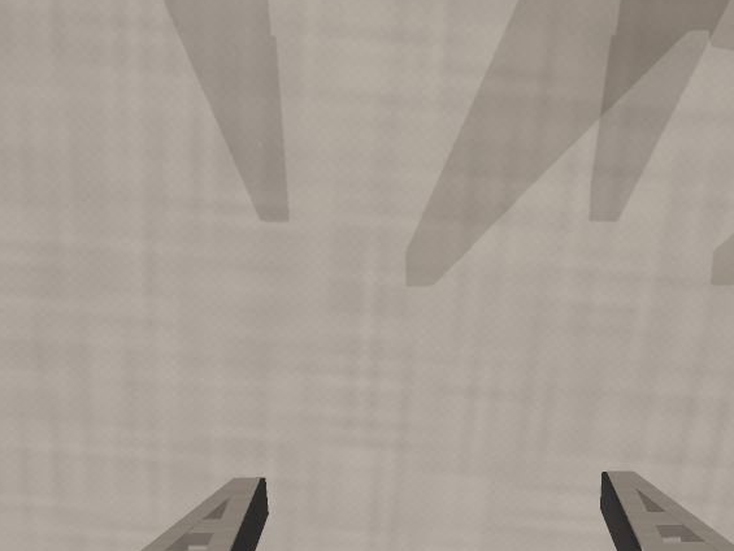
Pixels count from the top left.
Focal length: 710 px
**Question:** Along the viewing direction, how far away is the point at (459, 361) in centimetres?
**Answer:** 15.5 centimeters

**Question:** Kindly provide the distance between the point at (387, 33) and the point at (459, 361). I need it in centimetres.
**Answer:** 7.0 centimeters

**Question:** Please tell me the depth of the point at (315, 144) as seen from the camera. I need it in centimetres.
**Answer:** 14.5 centimeters

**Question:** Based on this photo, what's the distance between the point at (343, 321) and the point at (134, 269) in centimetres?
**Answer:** 4.6 centimeters

